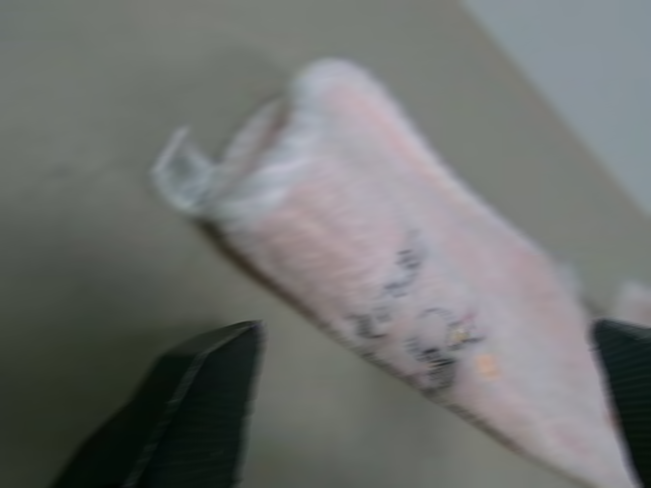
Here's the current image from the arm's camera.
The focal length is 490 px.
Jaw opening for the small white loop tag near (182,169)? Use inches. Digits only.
0.5
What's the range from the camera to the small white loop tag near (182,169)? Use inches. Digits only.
4.7
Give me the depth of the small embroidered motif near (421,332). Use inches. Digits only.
5.7
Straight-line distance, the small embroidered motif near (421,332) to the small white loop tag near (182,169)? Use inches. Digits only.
3.1
